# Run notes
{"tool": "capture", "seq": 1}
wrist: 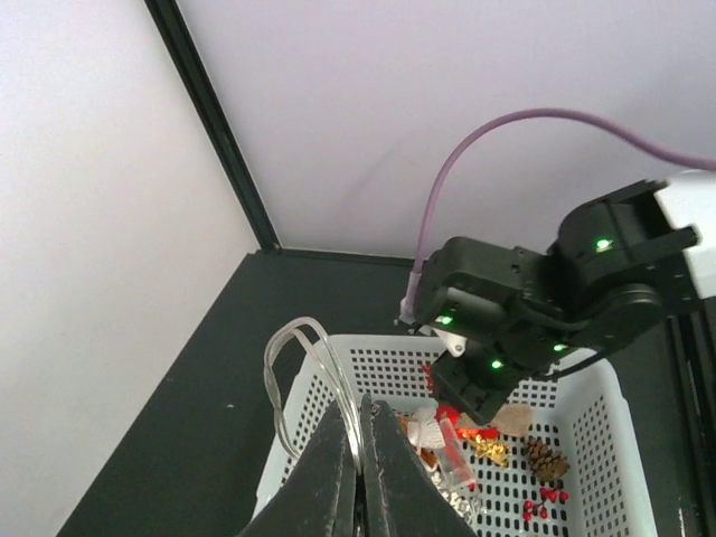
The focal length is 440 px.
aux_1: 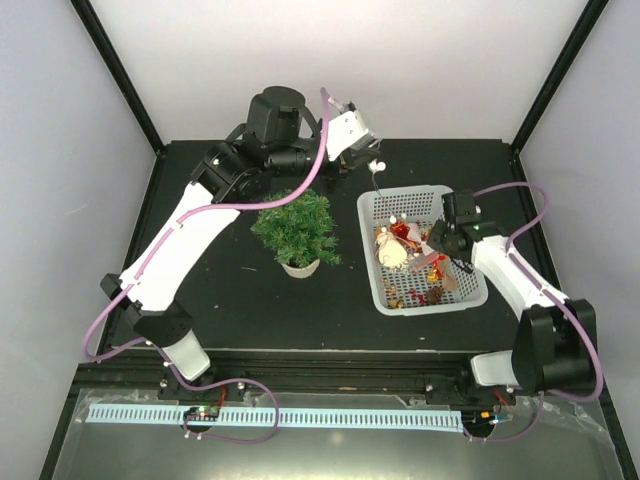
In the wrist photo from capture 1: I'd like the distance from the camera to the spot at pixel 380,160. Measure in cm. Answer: 71.2 centimetres from the camera.
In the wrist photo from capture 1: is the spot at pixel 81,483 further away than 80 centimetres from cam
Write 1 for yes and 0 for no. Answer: 0
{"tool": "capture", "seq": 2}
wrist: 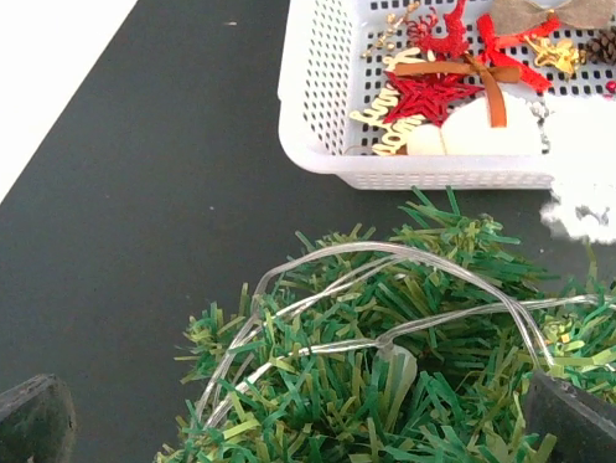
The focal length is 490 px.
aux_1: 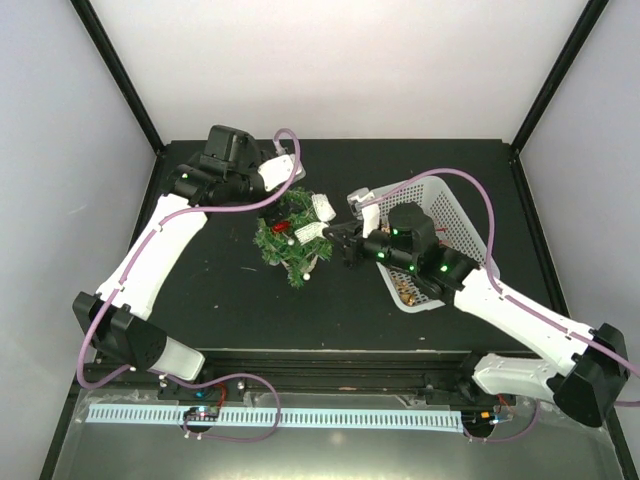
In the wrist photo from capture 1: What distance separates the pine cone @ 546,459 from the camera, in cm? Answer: Its depth is about 47.7 centimetres.
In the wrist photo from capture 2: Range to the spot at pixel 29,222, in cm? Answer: Close to 48.7 centimetres.
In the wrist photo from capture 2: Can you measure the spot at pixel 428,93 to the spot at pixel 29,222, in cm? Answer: 41.1 centimetres or so.
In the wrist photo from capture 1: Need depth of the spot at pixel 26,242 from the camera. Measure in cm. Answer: About 49.0 centimetres.
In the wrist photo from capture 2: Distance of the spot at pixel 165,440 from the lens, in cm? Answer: About 38.0 centimetres.
